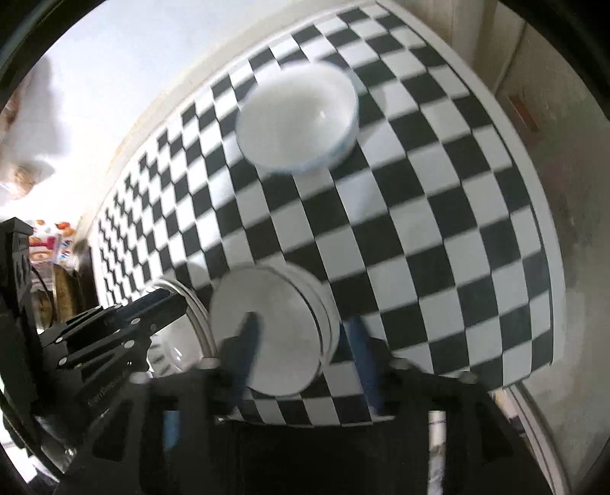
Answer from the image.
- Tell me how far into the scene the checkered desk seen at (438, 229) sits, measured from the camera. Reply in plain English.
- Estimated at 187 mm.
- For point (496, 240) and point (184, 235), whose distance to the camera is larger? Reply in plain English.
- That's point (184, 235).
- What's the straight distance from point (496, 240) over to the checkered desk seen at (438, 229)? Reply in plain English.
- Roughly 61 mm.
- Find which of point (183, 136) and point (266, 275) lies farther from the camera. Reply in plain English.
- I'd go with point (183, 136).
